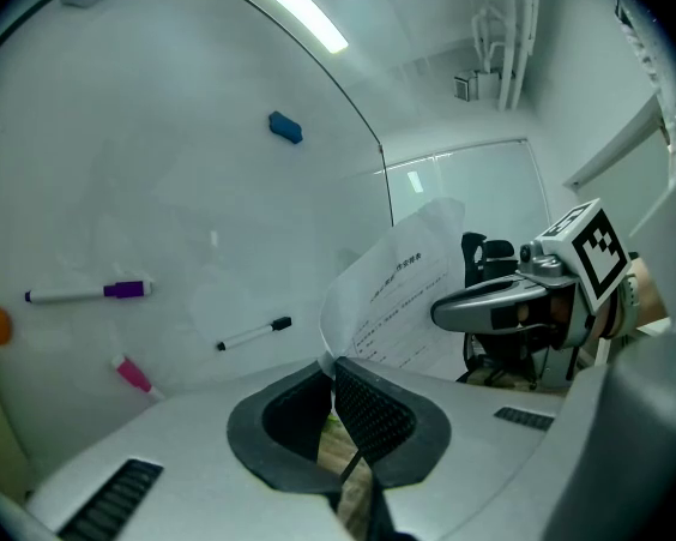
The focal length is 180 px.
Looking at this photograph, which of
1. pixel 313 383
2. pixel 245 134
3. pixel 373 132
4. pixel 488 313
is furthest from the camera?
pixel 373 132

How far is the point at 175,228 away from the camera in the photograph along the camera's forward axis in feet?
0.452

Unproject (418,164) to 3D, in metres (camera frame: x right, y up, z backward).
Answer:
(1.047, 1.354, -2.038)

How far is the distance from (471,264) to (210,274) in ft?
3.523

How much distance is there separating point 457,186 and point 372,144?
5.623ft

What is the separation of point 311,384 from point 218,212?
0.199 meters

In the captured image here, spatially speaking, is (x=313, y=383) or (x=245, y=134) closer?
(x=313, y=383)

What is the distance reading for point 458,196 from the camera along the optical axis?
1.847 metres

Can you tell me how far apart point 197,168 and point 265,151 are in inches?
4.60

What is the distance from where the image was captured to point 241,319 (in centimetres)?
19.7

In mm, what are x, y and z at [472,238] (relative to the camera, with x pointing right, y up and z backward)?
(712, 171, -829)

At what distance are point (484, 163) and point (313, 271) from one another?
255.5 cm

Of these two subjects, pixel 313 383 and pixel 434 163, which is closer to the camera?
pixel 313 383

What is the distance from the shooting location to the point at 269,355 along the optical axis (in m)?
0.226

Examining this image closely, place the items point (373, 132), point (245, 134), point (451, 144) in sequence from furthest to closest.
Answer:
point (451, 144)
point (373, 132)
point (245, 134)

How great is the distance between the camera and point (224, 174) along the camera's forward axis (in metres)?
0.182

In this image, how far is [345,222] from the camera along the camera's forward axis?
44.5 cm

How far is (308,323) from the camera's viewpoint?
0.301 metres

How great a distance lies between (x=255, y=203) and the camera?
22.2 cm

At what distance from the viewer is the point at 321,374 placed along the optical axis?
89 millimetres

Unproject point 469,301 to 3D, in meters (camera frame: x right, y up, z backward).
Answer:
(0.116, -0.027, -0.140)

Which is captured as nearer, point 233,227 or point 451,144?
point 233,227

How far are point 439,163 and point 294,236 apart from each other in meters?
2.468
